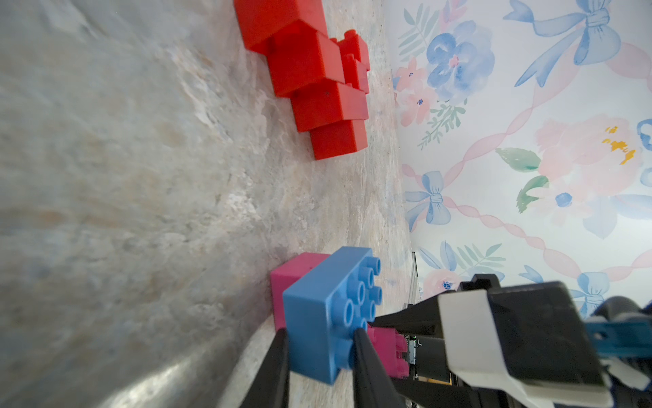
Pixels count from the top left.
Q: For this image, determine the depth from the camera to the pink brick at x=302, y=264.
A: 12.0 cm
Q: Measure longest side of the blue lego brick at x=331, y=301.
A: 6.2 cm
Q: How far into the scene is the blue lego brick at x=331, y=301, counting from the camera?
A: 8.2 cm
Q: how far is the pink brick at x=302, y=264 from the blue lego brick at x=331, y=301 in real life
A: 4.1 cm
